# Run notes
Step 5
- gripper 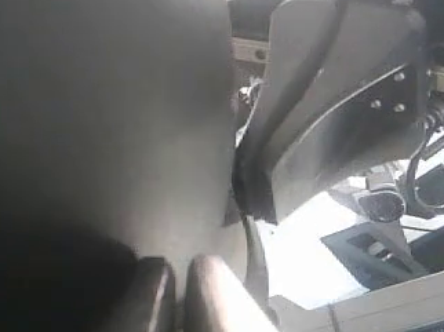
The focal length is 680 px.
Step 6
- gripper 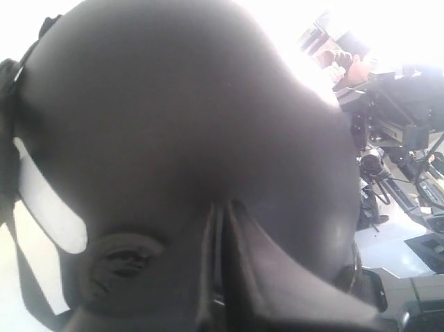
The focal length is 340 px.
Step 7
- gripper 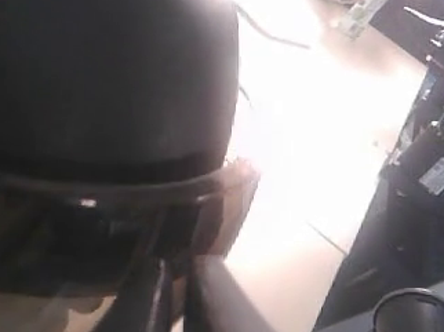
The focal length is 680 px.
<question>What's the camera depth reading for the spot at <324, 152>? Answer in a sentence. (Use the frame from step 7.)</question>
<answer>It's 1.07m away.</answer>
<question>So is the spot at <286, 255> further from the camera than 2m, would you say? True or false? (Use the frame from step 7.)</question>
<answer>false</answer>
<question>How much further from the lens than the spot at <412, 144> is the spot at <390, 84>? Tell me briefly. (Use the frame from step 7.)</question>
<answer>By about 0.42m.</answer>
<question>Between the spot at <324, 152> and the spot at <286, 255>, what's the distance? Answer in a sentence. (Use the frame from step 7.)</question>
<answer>They're about 0.32m apart.</answer>
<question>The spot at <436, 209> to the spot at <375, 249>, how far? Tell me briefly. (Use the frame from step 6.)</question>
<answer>0.27m or so.</answer>
